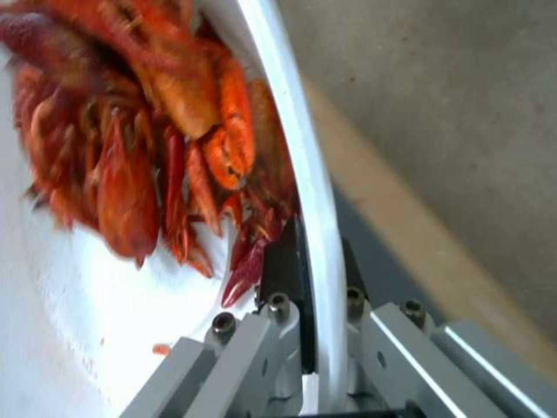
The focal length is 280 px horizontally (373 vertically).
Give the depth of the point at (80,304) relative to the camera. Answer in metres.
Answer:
0.198 metres.
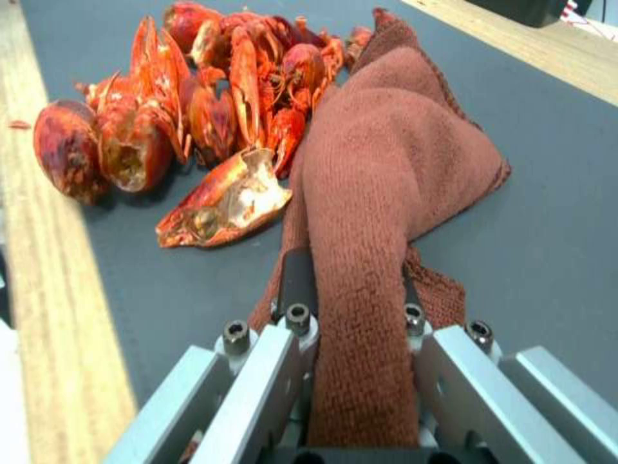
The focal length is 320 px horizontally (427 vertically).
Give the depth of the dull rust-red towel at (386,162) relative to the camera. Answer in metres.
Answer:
0.118 metres.
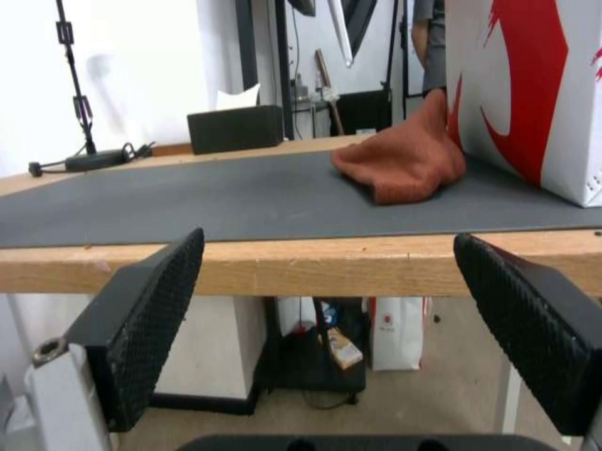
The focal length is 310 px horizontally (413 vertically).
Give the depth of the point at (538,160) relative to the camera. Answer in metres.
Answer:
0.259 metres.
